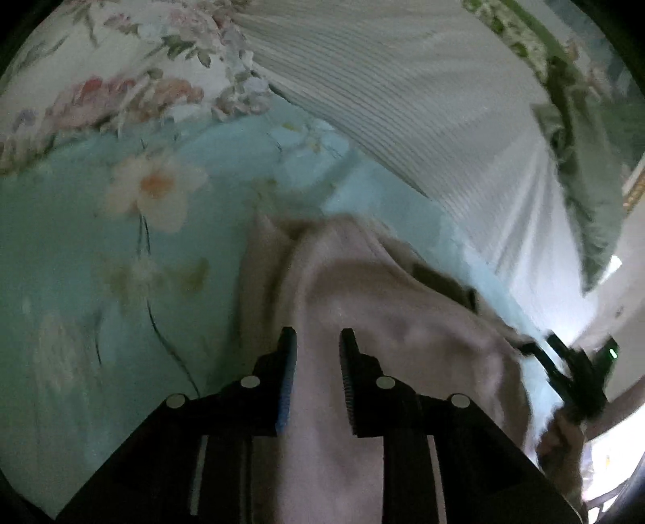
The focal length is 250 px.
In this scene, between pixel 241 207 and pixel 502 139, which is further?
pixel 502 139

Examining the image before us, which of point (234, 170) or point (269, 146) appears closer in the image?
point (234, 170)

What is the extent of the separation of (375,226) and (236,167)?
16.3 centimetres

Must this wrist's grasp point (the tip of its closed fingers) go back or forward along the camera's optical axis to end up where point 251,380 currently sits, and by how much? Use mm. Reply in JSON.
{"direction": "back", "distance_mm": 53}

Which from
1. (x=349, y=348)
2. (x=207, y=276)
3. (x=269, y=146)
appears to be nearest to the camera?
(x=349, y=348)

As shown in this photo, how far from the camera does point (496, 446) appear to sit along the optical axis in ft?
0.139

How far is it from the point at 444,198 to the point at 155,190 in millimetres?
425

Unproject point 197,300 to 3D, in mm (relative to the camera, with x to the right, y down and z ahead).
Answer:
(-76, 18, 145)

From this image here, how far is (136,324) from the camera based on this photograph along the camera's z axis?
0.115 m

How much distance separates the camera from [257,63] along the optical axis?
29.5 cm

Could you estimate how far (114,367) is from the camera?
0.095 metres

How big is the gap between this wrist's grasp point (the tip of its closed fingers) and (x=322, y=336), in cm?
4.0

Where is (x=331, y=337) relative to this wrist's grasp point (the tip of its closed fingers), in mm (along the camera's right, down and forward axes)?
(10, 11, 43)

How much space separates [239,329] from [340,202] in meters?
0.181

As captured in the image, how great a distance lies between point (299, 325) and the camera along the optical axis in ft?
0.523

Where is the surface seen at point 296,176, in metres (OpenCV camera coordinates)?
(-0.022, -0.103, 0.254)

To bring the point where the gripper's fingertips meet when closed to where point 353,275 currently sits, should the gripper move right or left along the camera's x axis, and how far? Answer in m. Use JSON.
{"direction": "right", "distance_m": 0.030}

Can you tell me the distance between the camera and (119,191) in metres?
0.145

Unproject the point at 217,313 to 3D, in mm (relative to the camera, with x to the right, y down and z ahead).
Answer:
(-63, 26, 148)

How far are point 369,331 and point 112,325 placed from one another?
181mm

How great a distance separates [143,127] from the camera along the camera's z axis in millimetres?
182

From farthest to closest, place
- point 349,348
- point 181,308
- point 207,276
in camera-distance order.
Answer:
point 207,276 > point 181,308 > point 349,348

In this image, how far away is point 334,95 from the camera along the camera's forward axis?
1.039ft

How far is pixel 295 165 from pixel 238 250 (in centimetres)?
13.6

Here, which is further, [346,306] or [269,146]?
[269,146]

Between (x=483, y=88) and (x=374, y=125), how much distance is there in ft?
0.654

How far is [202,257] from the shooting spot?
162 mm
